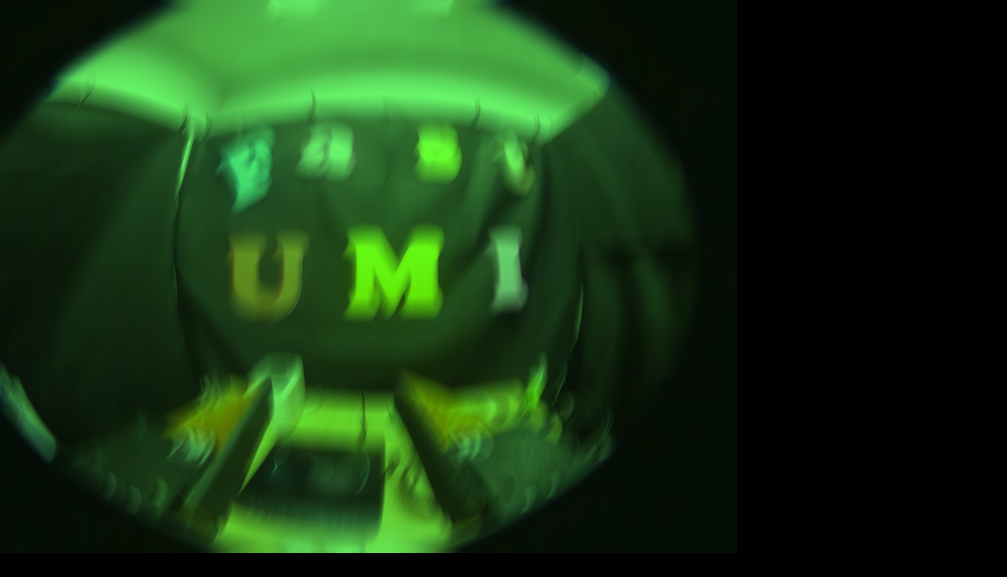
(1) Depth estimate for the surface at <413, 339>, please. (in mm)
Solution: 789
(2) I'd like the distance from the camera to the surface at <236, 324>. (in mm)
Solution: 776
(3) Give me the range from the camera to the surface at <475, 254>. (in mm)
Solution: 807
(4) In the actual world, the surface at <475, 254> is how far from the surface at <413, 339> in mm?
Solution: 395
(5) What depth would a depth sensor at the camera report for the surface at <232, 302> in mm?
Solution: 778
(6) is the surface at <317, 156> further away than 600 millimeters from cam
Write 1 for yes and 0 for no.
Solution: 1
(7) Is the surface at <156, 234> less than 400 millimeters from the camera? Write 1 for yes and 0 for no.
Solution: 0
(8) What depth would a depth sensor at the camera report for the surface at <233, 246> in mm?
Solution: 782
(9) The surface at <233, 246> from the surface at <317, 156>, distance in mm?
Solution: 498
